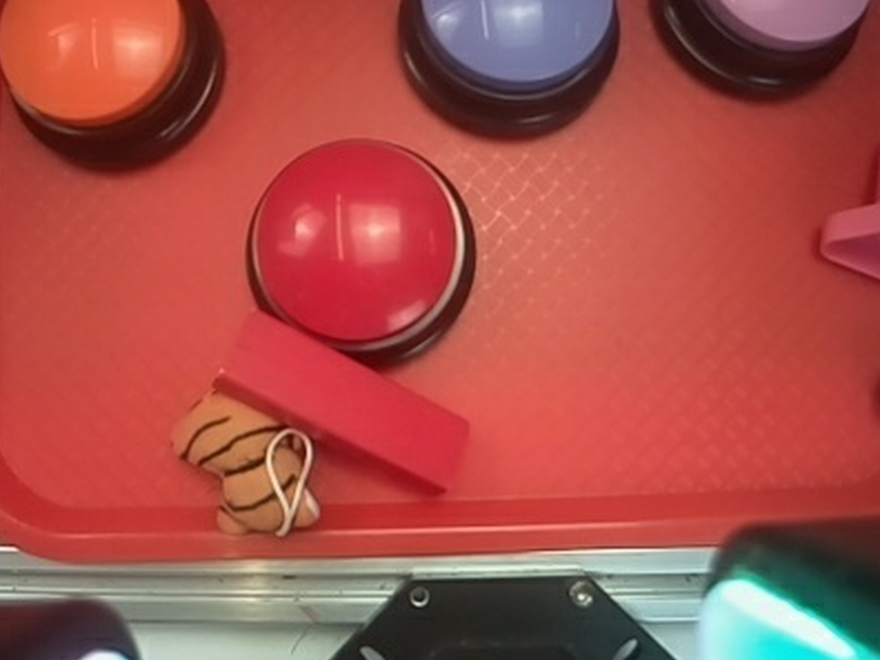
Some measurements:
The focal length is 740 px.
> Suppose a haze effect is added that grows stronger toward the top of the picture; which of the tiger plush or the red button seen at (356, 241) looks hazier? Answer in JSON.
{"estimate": "the red button"}
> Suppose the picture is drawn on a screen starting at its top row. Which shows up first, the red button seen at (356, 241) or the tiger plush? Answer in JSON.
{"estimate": "the red button"}
